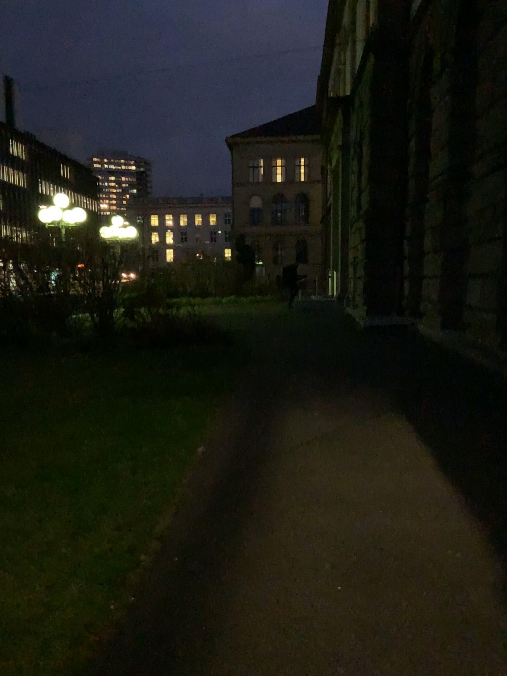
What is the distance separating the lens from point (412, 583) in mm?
2604

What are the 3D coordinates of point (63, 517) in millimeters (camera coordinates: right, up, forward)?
(-1121, -1109, 3322)

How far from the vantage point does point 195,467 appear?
4.19 metres

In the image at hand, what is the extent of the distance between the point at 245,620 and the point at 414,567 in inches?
35.2

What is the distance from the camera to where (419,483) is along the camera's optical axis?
148 inches

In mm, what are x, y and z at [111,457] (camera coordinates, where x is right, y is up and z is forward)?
(-1101, -982, 4359)

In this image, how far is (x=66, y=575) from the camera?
270cm

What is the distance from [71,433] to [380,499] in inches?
108

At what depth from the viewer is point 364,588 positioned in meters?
2.57

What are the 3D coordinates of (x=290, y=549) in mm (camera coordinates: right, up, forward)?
(200, -1150, 2947)

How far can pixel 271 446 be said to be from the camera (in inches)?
182

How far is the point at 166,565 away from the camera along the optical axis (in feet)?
9.27

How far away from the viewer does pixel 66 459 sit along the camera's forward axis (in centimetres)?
427

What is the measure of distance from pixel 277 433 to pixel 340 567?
2.22m

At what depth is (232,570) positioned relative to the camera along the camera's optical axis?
276 cm

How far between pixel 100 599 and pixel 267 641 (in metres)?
0.79
